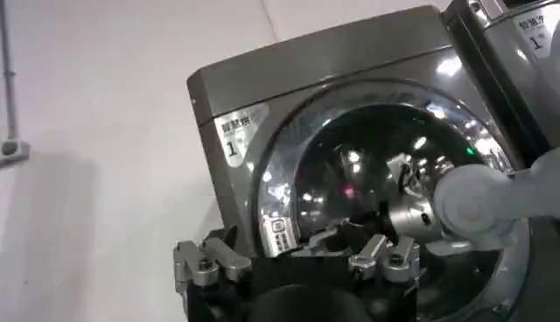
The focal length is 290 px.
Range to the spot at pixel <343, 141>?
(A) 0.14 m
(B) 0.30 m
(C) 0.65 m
C
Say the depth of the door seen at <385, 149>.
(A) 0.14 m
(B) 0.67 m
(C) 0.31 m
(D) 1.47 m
B
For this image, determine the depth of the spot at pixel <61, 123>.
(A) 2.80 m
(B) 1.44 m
B
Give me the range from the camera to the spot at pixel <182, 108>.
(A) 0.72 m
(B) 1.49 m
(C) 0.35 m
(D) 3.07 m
B
